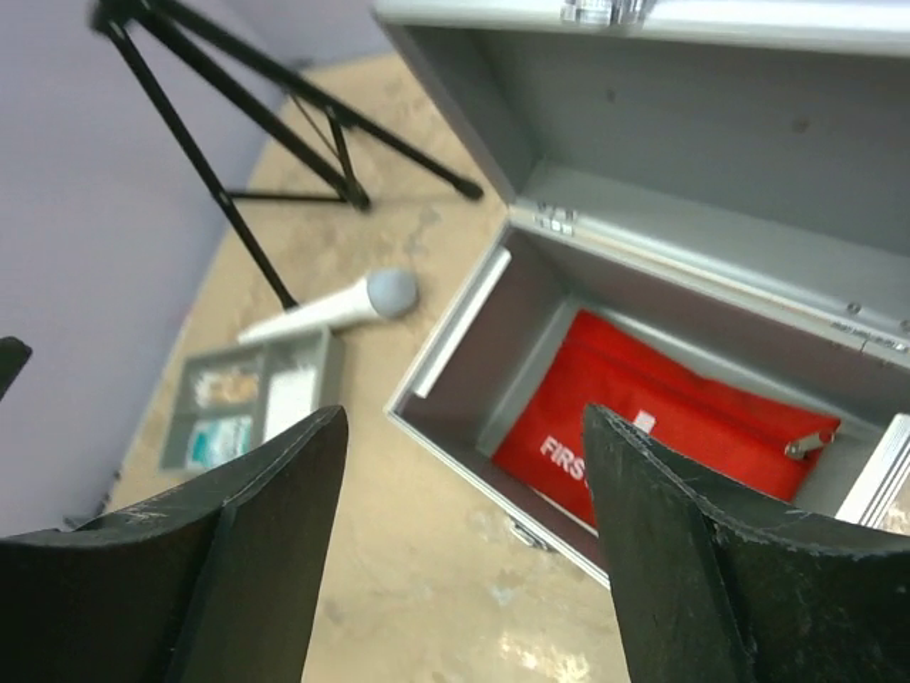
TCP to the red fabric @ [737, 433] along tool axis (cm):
9.0
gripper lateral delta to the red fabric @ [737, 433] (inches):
6.3 to the right
